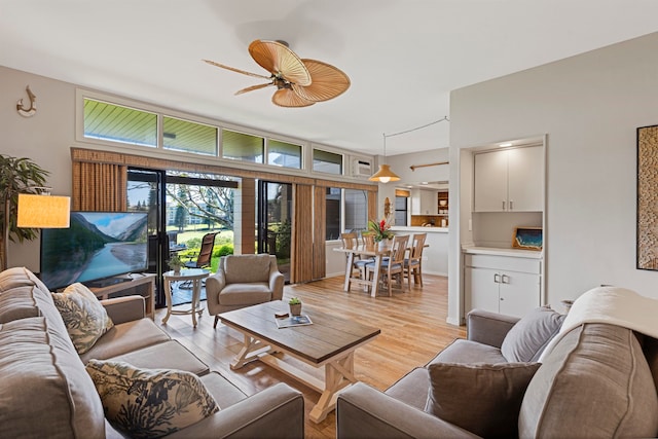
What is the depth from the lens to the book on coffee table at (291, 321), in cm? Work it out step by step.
Opposite edges: (275, 323), (310, 318)
Real size across the line of sight ≈ 28.0 cm
Apparent size = sqrt((310 - 275)^2 + (323 - 318)^2) = 35 px
Focal length ≈ 310 px
Depth = focal length * real size / apparent size = 310 * 28.0 / 35 = 248.0 cm
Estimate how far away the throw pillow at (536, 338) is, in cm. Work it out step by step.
Opposite edges: (550, 308), (510, 362)
Real size across the line of sight ≈ 35.0 cm
Apparent size = sqrt((550 - 510)^2 + (362 - 308)^2) = 67 px
Depth = focal length * real size / apparent size = 310 * 35.0 / 67 = 161.9 cm
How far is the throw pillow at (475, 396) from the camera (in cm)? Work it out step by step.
Opposite edges: (428, 366), (540, 366)
Real size across the line of sight ≈ 37.5 cm
Apparent size = 540 - 428 = 112 px
Depth = focal length * real size / apparent size = 310 * 37.5 / 112 = 103.8 cm
